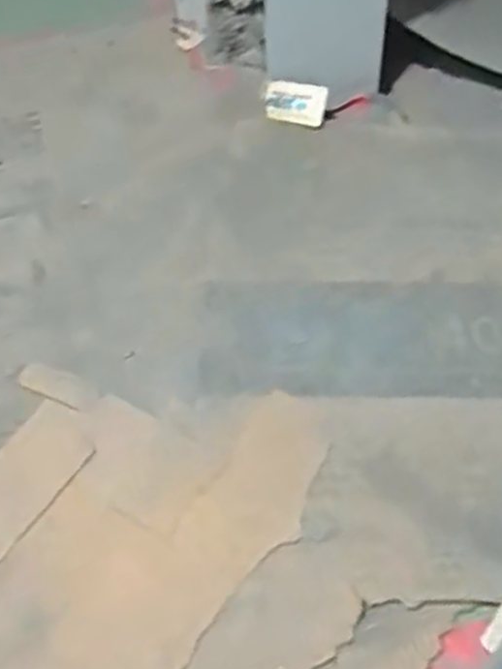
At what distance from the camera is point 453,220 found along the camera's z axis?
34.24 inches

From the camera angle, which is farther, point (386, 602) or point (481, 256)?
point (481, 256)

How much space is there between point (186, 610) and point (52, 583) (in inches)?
4.39

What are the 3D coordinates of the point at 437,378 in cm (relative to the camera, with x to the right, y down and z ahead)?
(17.6, 4.1, 73.7)

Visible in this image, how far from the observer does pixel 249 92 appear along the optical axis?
3.300 ft

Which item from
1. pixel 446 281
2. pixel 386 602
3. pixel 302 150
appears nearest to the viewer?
pixel 386 602

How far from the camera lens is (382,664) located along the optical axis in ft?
1.910

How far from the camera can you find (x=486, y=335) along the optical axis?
774 millimetres

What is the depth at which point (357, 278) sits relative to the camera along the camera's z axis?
0.812 m

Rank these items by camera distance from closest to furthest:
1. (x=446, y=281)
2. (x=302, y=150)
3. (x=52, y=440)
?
(x=52, y=440) → (x=446, y=281) → (x=302, y=150)

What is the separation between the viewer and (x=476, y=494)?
0.663m

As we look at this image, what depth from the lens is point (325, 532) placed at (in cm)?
64.8

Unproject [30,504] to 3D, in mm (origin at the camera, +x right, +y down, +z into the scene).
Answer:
(-187, 144, 677)

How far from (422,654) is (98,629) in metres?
0.244

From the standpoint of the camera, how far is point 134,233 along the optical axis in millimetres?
877

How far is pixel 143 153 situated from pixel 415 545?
58.5cm

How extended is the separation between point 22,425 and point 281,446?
0.238m

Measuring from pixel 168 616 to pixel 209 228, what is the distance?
422 mm

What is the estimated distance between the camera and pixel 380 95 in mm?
1030

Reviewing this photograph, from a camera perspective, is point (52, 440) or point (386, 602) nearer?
point (386, 602)

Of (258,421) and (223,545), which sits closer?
(223,545)

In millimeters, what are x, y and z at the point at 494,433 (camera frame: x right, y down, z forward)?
(220, 89, 708)

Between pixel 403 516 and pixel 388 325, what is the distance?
0.650 ft
